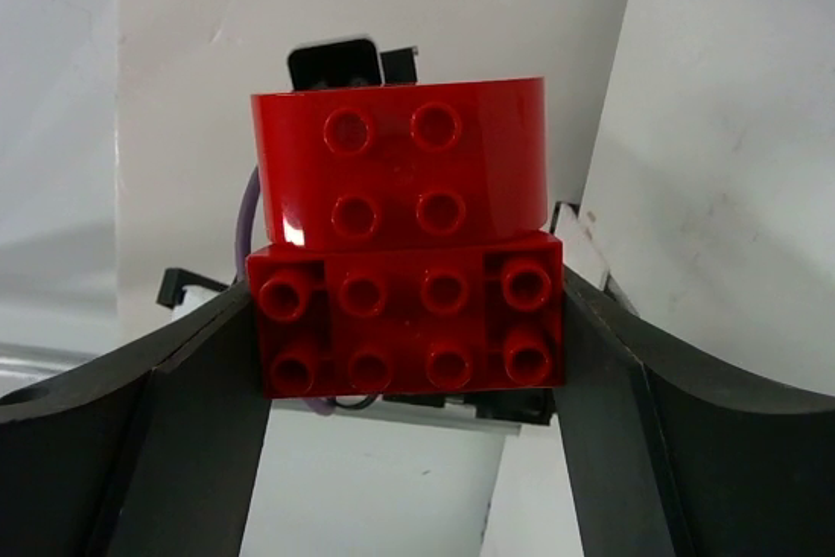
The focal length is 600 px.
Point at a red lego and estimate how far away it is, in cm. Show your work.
Pixel: (452, 318)
Opposite edges: (258, 323), (560, 308)
Size in the image = √((560 − 258)² + (323 − 308)²) = 302 px
Real size ≈ 6.2 cm
Depth = focal length × real size / size in the image = 600 × 6.2 / 302 = 12.3 cm
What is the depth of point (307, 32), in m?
0.675
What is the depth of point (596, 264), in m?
0.590
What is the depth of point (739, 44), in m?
0.386
